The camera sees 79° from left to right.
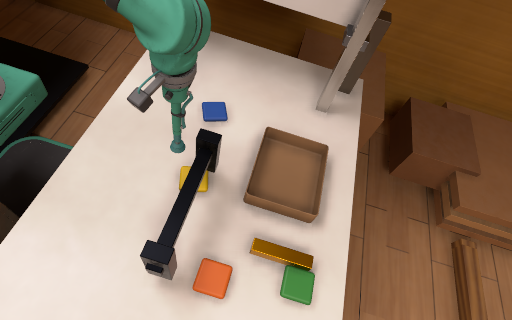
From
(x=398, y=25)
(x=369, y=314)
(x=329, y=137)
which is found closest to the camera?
(x=329, y=137)

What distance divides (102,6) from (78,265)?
194.5 centimetres

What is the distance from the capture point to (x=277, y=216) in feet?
2.527

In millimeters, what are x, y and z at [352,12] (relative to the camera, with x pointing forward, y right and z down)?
(774, 239, -365)

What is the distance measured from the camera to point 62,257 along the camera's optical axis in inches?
25.14

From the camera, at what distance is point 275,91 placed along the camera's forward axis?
100.4 centimetres

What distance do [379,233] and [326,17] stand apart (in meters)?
1.210

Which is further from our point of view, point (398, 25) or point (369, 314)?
point (398, 25)

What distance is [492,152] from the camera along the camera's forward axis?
5.437 ft

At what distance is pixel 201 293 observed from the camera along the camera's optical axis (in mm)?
647

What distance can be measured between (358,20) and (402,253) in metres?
1.275

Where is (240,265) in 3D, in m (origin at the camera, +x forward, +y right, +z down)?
(0.691, -0.034, 0.233)

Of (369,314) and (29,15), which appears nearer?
(369,314)

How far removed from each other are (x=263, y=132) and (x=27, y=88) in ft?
2.066

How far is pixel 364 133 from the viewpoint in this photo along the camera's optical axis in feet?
4.919

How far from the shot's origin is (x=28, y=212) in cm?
67.4

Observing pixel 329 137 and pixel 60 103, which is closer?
pixel 329 137

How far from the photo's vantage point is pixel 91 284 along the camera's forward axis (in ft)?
2.039

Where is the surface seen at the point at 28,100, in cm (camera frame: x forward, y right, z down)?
(82.4, -59.8, -15.6)

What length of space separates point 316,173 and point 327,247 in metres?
0.203

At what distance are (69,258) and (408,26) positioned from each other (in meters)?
1.789

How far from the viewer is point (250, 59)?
106.7 centimetres

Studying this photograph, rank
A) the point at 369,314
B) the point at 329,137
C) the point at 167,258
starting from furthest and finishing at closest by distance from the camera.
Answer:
the point at 369,314, the point at 329,137, the point at 167,258
